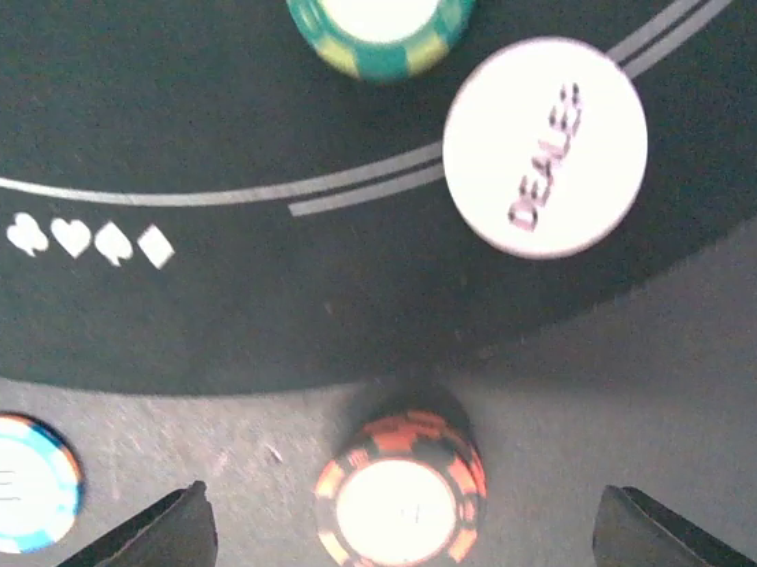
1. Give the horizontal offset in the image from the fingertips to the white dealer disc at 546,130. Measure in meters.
0.032 to the right
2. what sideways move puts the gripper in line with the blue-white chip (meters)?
0.105 to the left
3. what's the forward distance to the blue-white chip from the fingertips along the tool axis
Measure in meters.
0.040
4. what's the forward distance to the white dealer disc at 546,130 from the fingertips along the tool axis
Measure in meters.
0.060
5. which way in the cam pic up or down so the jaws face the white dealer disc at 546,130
up
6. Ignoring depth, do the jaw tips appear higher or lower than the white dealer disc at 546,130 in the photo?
lower
